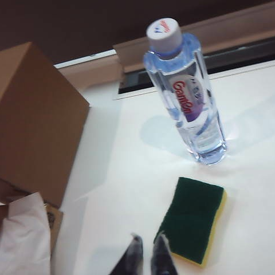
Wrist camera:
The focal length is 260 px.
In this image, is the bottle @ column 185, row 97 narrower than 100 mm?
Yes.
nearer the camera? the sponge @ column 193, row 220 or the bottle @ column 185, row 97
bottle
